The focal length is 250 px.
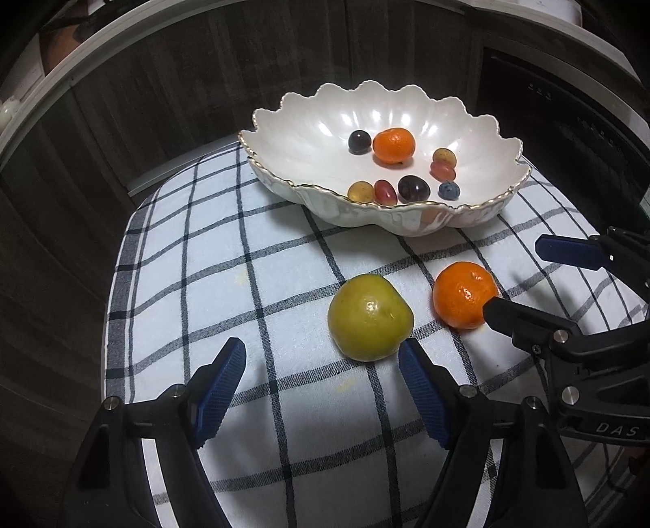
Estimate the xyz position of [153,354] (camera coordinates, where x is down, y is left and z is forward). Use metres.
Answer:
(0.059, 0.129, 0.153)

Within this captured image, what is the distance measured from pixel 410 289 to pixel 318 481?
5.50 inches

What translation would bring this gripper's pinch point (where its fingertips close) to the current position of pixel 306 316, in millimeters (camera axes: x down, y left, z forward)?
(-9, 10, 34)

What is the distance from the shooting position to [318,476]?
107 millimetres

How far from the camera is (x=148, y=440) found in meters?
0.115

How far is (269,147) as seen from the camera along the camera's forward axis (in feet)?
0.739

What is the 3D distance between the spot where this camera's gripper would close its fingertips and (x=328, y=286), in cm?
5.4

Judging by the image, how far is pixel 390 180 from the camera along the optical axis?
0.231m

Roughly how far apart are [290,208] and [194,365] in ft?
0.517

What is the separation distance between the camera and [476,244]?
0.186m

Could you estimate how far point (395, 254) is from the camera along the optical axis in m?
0.187

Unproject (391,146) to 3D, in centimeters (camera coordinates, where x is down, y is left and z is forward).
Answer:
(-13.3, -7.0, 22.2)

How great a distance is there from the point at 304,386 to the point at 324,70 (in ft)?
1.897

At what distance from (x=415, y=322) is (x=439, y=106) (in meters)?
0.293

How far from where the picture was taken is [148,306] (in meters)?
0.178

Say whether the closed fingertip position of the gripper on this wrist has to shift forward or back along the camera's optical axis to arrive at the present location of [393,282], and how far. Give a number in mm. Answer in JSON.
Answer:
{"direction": "forward", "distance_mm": 43}

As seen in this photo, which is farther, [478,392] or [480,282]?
[480,282]

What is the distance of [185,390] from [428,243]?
193 mm

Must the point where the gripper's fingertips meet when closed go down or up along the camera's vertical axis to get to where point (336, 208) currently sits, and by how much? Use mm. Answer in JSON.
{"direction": "up", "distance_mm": 76}

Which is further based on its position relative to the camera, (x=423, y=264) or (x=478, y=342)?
(x=423, y=264)

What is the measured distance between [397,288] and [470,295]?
0.055 meters

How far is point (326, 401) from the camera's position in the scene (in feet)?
0.437

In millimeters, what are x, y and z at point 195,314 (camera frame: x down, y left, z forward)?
(29, 96, 171)

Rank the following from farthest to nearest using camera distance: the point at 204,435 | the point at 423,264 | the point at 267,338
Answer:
the point at 423,264 → the point at 267,338 → the point at 204,435

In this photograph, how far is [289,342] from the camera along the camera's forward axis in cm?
15.5

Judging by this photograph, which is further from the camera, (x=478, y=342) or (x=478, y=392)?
(x=478, y=342)

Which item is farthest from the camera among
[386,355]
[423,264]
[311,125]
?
[311,125]
